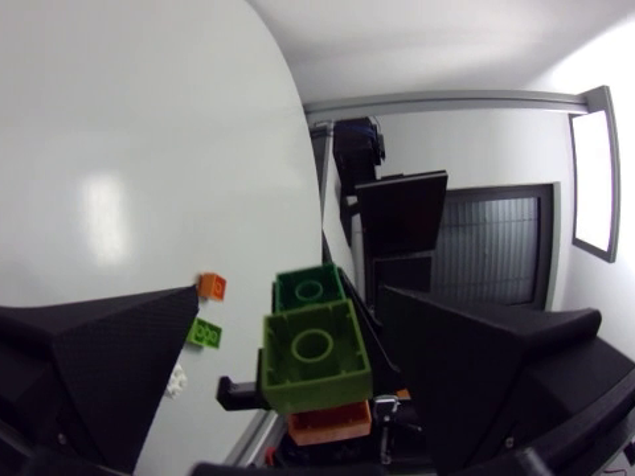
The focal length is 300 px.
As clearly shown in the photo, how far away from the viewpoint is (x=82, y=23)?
0.162 metres

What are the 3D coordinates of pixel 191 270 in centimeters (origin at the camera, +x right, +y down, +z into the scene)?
(-15.7, 4.2, 35.1)

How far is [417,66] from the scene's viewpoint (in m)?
1.059

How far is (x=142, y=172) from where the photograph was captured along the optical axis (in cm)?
27.1

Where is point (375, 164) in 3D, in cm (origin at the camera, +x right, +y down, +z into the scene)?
(29.6, -36.6, 147.4)

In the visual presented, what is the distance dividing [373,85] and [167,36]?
1.144 m

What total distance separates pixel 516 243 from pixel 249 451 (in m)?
2.771

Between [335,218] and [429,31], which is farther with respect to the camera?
[335,218]

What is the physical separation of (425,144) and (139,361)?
90.87 inches

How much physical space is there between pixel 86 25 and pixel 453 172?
2311 millimetres

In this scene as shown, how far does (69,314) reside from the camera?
0.048 meters

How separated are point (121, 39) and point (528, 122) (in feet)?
8.513

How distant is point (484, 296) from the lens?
2.510 m

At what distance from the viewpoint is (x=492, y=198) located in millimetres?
2296

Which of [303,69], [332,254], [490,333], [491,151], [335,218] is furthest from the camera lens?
[491,151]

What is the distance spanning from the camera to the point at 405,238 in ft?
5.494

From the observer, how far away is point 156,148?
292 mm

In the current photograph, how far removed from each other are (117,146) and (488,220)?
2739mm

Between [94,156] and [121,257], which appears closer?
[94,156]

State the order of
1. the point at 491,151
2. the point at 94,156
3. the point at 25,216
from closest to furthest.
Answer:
the point at 25,216 → the point at 94,156 → the point at 491,151

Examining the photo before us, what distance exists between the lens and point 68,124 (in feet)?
0.571

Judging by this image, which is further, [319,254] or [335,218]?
[335,218]

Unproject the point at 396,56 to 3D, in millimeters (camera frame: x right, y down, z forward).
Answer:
(321, -683, 972)
